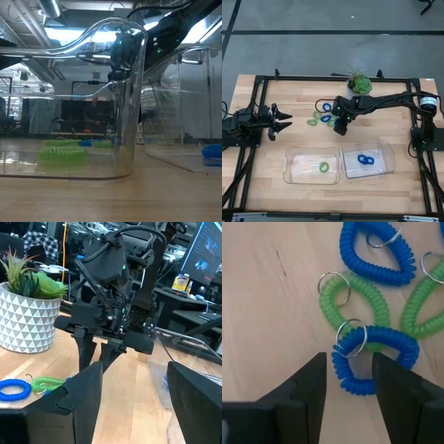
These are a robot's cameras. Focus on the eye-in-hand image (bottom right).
<question>Estimate the sideways and vertical offset of the blue keychain at pixel (361,387) from the gripper's line of sight. Give it in centimetres. Use a full sentence.</question>
<answer>The end effector points straight at the blue keychain at pixel (361,387) after shifting 0.9 centimeters right and 2.1 centimeters down.</answer>
<question>how far till the fingertips are even with the blue keychain at pixel (361,387)
Give it in centimetres. Use a full sentence.</question>
<answer>Counting only the direction the gripper points, the blue keychain at pixel (361,387) is ahead of the jaw tips by 1.1 centimeters.</answer>
